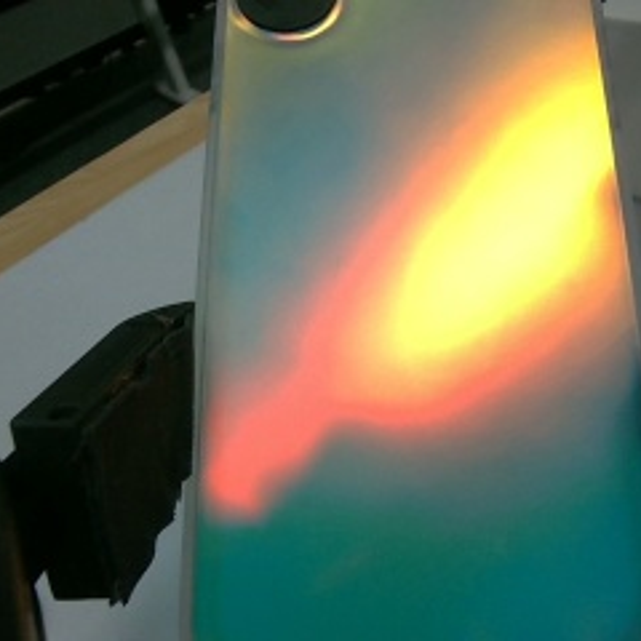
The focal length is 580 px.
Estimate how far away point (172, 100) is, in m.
1.777
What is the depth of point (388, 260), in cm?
8.6
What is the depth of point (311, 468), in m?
0.080
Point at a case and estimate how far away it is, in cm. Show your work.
Position in the image: (417, 332)
Edges: (196, 320), (639, 320)
Size in the image = 639 − 196 = 443 px
Actual size ≈ 6.5 cm
Distance = focal length × actual size / size in the image = 580 × 6.5 / 443 = 8.5 cm
